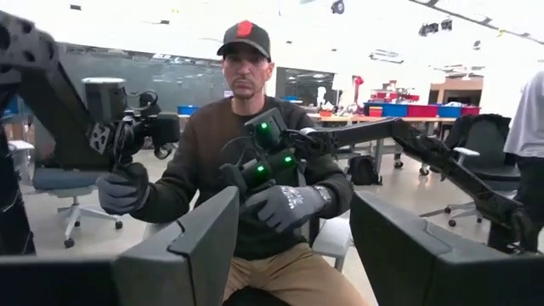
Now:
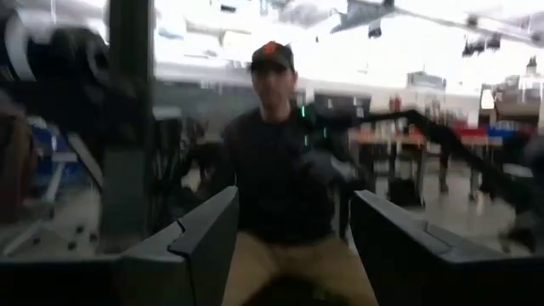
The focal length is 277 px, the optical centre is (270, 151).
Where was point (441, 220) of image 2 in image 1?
[396, 195]
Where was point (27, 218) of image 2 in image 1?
out of view
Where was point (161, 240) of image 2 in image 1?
on the gripper
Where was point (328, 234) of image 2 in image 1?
[296, 245]
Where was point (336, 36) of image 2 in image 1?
[298, 8]
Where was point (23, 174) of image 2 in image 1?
out of view
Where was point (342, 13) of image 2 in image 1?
out of view
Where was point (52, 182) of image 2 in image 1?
out of view
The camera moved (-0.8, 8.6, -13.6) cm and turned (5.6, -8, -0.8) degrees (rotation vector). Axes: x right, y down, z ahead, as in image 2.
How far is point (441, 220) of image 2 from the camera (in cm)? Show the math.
Match in image 1: (396, 195)
Lens distortion: small
Corrected for the turn = (396, 195) rotated by (-5.6, 8, 0.8) degrees = (449, 230)
Shift in y = 230 - 220 = 10 px
Pixels from centre = 230 - 151 = 79 px
Depth = (focal length * move down - pixels from centre * move ahead) / shift = (277 * 8.6 - 79 * (-13.6)) / 10 = (2382.2 - (-1074.4)) / 10 = 3456.6 / 10 = 345.7 cm
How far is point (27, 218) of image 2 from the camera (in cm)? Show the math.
Match in image 1: out of view, so can't triangulate
Depth by eye ~ 267.0 cm
